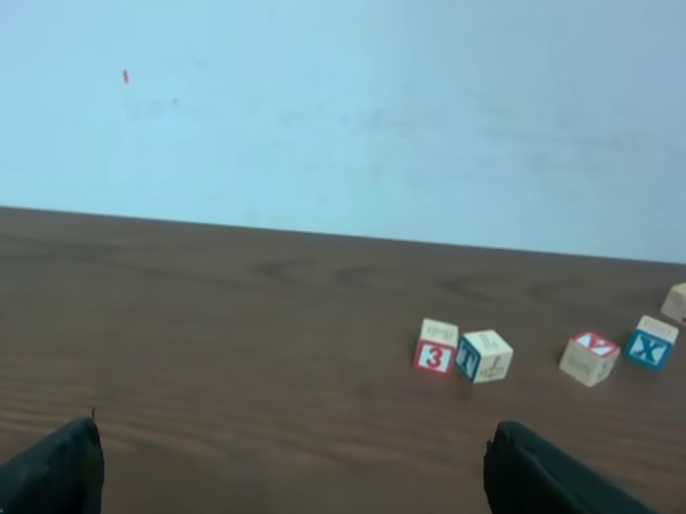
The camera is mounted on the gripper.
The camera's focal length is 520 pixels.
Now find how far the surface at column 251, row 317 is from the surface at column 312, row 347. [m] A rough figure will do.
0.07 m

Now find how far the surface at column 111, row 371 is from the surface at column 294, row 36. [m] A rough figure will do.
0.37 m

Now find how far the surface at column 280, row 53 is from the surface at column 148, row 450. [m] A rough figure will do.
0.41 m

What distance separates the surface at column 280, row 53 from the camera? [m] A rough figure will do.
0.54 m

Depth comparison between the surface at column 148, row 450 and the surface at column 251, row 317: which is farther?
the surface at column 251, row 317

